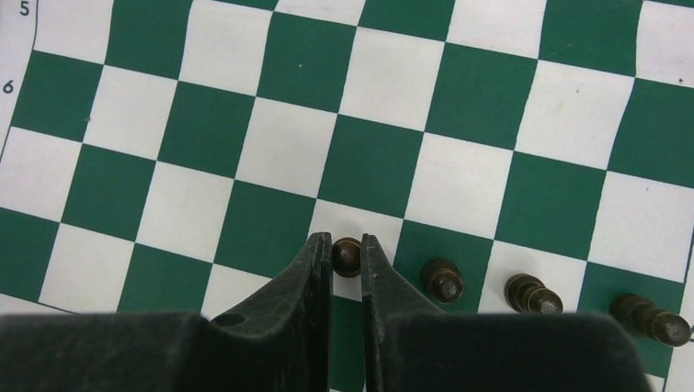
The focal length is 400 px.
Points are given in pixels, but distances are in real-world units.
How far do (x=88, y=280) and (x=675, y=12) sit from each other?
0.272 meters

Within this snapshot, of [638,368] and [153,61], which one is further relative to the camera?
[153,61]

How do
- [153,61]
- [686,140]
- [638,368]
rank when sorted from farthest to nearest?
[153,61] > [686,140] > [638,368]

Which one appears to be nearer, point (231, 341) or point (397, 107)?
point (231, 341)

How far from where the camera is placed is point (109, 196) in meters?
0.180

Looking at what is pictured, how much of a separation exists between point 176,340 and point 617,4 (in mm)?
198

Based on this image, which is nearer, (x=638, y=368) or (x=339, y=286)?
(x=638, y=368)

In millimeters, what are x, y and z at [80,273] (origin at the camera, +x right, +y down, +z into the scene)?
(-118, 34, 179)

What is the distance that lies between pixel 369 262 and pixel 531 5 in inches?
5.17

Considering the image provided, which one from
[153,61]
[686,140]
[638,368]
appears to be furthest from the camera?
[153,61]

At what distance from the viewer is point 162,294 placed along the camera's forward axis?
174mm

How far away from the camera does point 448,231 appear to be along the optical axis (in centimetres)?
16.0

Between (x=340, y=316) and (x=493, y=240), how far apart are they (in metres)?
0.069

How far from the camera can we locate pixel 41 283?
181mm

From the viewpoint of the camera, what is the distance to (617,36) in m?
0.156

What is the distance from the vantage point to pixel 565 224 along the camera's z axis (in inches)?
6.09

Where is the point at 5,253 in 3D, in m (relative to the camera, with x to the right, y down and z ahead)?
(-0.155, 0.026, 0.184)

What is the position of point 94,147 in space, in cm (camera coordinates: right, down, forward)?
(-11.4, -2.2, 18.2)

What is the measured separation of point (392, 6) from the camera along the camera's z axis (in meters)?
0.168

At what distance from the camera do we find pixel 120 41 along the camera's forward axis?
0.601 feet

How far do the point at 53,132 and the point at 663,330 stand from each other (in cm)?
25.5

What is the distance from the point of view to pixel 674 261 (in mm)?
149

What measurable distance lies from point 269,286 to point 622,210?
0.460ft
